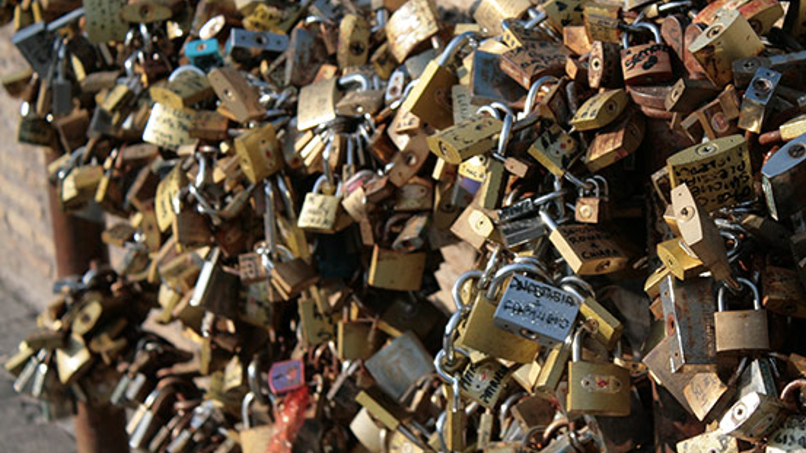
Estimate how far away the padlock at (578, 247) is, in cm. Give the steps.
Edges: (540, 212), (626, 267)
Physical span ≈ 5.6 cm
Span in pixels = √((626 - 540)² + (267 - 212)²) = 102 px
Focal length ≈ 2430 px
Distance from the camera = focal length · physical span / span in pixels = 2430 · 5.6 / 102 = 133.4 cm
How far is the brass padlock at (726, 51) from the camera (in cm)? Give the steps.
Edges: (701, 69), (749, 23)
Physical span ≈ 3.6 cm
Span in pixels = √((749 - 701)² + (69 - 23)²) = 66 px
Distance from the camera = focal length · physical span / span in pixels = 2430 · 3.6 / 66 = 132.5 cm
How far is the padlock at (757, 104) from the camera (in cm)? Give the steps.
Edges: (769, 68), (745, 132)
Physical span ≈ 3.6 cm
Span in pixels = √((769 - 745)² + (132 - 68)²) = 68 px
Distance from the camera = focal length · physical span / span in pixels = 2430 · 3.6 / 68 = 128.6 cm
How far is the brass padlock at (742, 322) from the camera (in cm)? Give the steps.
Edges: (741, 277), (741, 354)
Physical span ≈ 4.0 cm
Span in pixels = 354 - 277 = 77 px
Distance from the camera = focal length · physical span / span in pixels = 2430 · 4.0 / 77 = 126.2 cm
